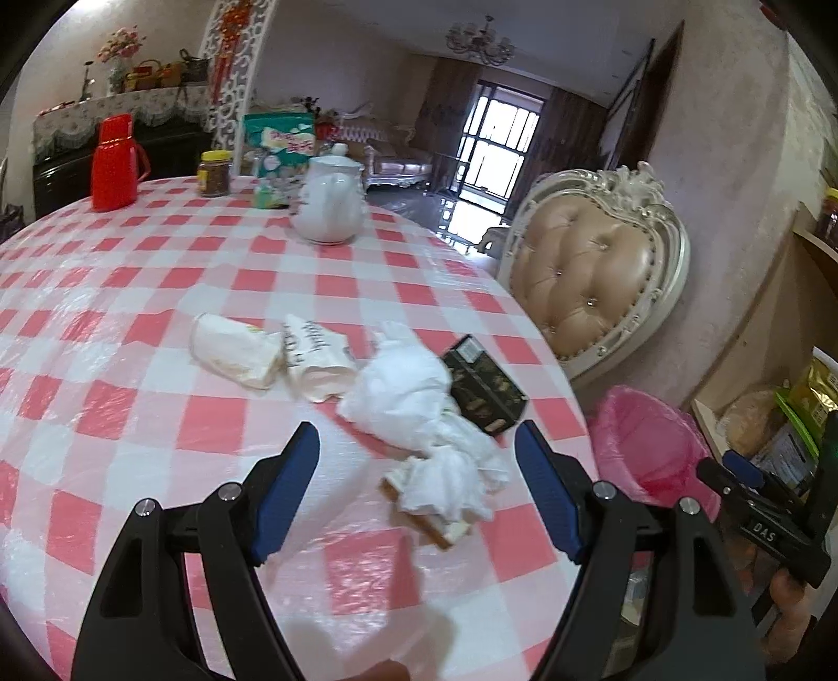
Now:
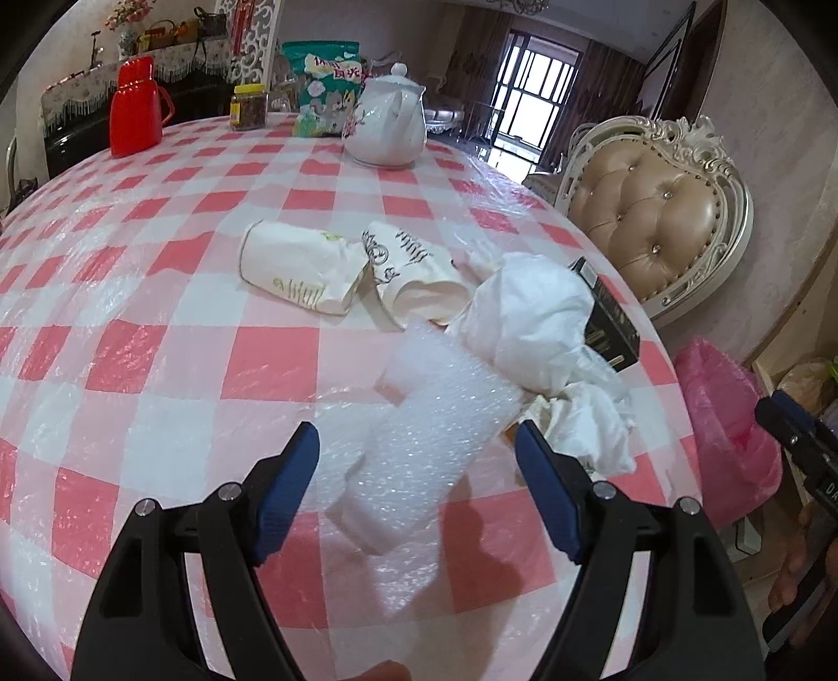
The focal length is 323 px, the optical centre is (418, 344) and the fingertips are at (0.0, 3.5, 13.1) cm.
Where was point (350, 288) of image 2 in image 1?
[268, 370]
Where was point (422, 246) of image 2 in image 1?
[322, 337]
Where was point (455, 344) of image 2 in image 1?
[346, 414]
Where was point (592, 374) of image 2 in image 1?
[455, 438]
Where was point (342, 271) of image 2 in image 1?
[261, 357]
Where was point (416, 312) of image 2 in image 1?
[320, 388]
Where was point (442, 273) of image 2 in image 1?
[333, 360]
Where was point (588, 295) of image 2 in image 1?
[444, 376]
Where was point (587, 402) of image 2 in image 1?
[440, 463]
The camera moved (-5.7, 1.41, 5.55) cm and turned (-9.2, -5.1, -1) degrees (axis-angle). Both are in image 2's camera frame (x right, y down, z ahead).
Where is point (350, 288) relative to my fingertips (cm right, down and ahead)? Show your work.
Match in image 1: (268, 370)
Lens distortion: too large to triangulate
Estimated depth ≈ 19.2 cm
Right of the camera = (x − centre x) × depth ÷ focal length = (350 − 418) × 19.2 ÷ 323 = -4.0 cm
Down from the camera = (y − centre y) × depth ÷ focal length = (288 − 344) × 19.2 ÷ 323 = -3.3 cm
From the fingertips = (right, down, depth) − fingertips = (-4.0, -3.3, 19.2) − (0.0, 3.5, 13.1) = (-4.0, -6.8, 6.1) cm
If I closed now, would that point be between the fingertips? no
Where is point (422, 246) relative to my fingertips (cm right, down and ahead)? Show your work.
Match in image 1: (322, 337)
Lens distortion: small
With the camera's turn undone = (322, 337) rotated by (9.2, 5.1, 1) degrees = (352, 284)
Parallax in x = 352 − 422 = -70 px
Pixels from centre = 352 − 418 = -66 px
Depth = (focal length × move right − pixels from centre × move ahead) ÷ parallax = (323 × (-5.7) − (-66) × 5.55) ÷ (-70) = (-1841.1 − (-366.3)) ÷ (-70) = -1474.8 ÷ (-70) = 21.1 cm
Right of the camera = (x − centre x) × depth ÷ focal length = (422 − 418) × 21.1 ÷ 323 = 0.3 cm
Down from the camera = (y − centre y) × depth ÷ focal length = (246 − 344) × 21.1 ÷ 323 = -6.4 cm
From the fingertips = (right, down, depth) − fingertips = (0.3, -6.4, 21.1) − (0.0, 3.5, 13.1) = (0.3, -9.9, 8.0) cm
If I closed now, would that point be between the fingertips? no
